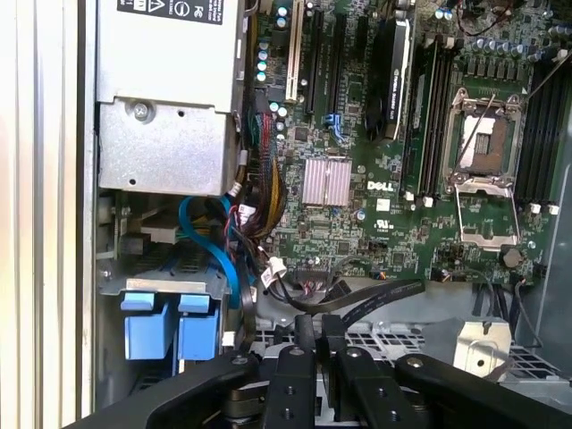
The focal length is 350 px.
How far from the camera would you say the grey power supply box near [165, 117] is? About 7.0 inches from the camera.
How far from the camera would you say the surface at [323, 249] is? About 13.6 inches from the camera.
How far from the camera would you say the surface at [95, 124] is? About 6.9 inches from the camera.
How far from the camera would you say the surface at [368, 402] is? About 3.4 inches from the camera.
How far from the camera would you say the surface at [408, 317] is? About 14.9 inches from the camera.
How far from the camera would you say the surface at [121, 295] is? About 7.8 inches from the camera.
